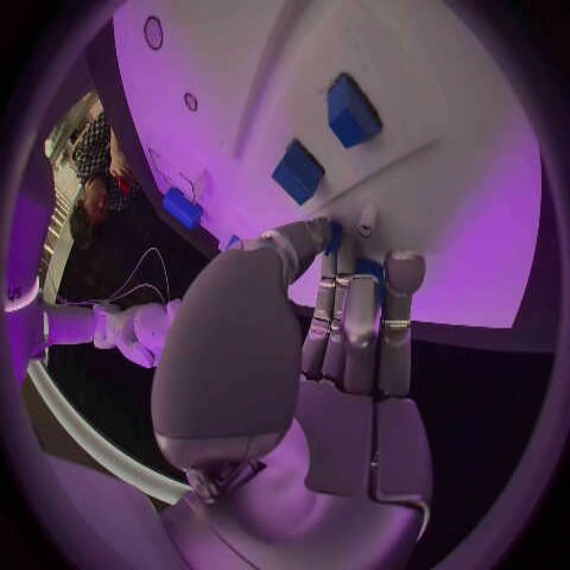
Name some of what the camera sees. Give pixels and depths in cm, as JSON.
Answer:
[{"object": "board", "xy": [353, 111], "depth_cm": 3.8}]

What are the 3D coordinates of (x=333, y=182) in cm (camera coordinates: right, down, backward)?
(2.6, -4.6, -8.2)

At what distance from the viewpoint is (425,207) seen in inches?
2.50

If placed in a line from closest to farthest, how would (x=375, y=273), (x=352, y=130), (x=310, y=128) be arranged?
(x=352, y=130), (x=310, y=128), (x=375, y=273)

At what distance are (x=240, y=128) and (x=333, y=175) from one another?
0.06 m

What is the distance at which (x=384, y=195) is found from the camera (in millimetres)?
75

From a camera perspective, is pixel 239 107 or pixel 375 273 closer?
pixel 239 107

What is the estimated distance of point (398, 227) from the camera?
0.08 meters

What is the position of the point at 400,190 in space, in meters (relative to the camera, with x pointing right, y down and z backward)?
(0.059, -0.039, -0.066)

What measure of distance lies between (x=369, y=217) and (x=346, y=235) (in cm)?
3.8

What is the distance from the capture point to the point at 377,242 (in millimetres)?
105

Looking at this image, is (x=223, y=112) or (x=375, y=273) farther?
(x=375, y=273)

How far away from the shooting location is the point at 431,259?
8.4cm

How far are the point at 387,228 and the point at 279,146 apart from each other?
3.08 inches

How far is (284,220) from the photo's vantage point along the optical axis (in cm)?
14.1

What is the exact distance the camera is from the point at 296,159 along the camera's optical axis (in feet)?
0.23

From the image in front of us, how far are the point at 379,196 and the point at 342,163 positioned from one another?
2.7 centimetres

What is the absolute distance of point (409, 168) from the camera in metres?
0.06
